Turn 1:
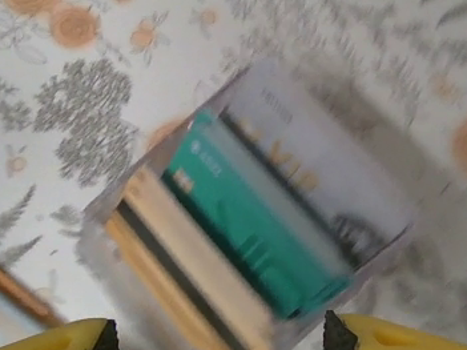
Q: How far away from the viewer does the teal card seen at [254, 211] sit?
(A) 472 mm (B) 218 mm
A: (B)
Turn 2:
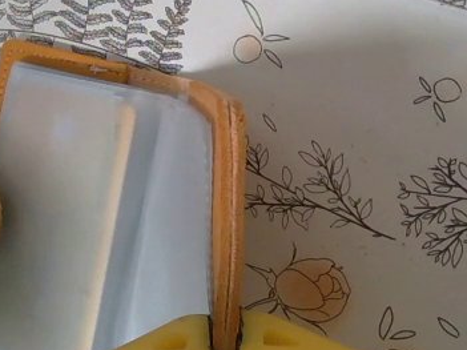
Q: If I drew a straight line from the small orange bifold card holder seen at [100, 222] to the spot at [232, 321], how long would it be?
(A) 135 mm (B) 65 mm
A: (B)
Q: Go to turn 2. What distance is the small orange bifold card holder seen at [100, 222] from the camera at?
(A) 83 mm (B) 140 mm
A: (B)
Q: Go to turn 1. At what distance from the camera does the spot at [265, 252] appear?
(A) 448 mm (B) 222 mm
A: (B)
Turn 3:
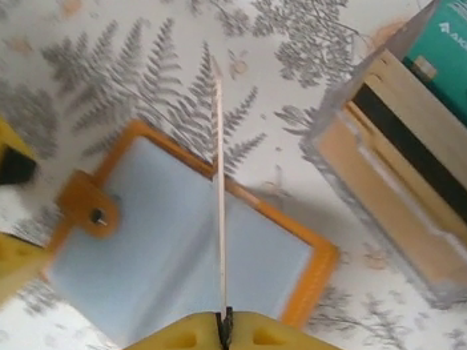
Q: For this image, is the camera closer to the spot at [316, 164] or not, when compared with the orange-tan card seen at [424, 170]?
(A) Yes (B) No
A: (B)
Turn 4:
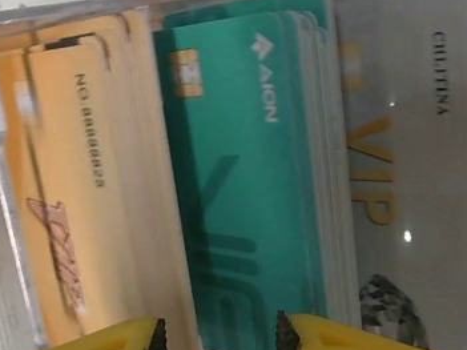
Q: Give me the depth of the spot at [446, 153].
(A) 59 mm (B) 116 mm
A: (B)
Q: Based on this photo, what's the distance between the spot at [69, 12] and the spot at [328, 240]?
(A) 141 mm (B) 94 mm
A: (B)
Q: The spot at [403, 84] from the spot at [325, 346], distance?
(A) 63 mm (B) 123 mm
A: (A)
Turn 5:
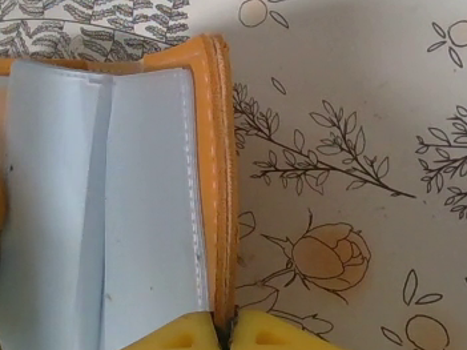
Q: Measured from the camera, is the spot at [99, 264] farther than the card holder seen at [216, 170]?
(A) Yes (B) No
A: (A)
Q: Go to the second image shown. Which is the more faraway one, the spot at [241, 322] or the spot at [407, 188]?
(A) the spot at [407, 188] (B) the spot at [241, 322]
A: (A)
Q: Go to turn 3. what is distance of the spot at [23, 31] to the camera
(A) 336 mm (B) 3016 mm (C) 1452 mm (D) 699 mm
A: (A)
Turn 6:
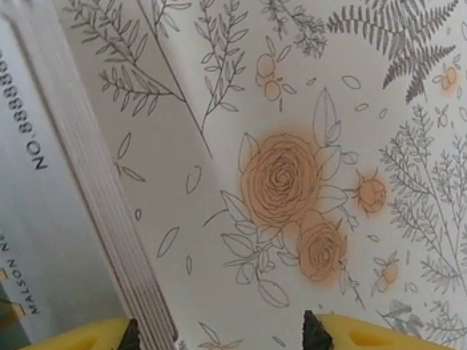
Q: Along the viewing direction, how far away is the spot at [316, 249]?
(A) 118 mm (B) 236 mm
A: (B)
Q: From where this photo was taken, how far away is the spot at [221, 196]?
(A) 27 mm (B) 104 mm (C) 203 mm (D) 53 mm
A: (C)
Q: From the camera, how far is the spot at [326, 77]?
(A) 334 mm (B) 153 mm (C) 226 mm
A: (C)
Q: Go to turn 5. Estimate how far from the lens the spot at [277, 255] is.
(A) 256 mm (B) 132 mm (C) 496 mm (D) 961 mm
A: (B)
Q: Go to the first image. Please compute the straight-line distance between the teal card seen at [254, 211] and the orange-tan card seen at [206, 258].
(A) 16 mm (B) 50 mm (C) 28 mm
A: (C)
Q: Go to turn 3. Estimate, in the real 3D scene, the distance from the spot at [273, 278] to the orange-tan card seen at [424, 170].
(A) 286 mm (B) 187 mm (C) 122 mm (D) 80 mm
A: (D)
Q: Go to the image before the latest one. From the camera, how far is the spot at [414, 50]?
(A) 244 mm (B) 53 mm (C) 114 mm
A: (C)
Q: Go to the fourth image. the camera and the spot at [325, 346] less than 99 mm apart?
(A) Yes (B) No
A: (A)
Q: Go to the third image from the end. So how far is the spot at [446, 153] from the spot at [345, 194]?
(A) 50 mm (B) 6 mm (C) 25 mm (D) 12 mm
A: (C)
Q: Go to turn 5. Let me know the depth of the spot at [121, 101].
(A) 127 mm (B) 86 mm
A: (A)
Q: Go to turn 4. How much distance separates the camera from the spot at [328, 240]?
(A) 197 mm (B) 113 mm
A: (B)
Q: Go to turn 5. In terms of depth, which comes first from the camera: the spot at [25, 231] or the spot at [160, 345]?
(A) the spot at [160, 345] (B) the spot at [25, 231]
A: (A)
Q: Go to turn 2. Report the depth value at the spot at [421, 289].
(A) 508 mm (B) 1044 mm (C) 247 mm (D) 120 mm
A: (D)
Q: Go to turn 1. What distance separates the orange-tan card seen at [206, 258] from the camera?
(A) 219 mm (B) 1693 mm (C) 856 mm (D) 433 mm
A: (A)
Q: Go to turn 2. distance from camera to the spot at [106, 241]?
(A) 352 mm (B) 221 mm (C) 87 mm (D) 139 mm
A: (D)
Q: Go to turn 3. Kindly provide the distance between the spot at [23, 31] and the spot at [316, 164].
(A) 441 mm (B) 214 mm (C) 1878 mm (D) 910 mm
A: (B)
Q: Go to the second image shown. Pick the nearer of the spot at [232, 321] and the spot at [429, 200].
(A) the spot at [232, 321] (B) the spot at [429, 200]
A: (A)
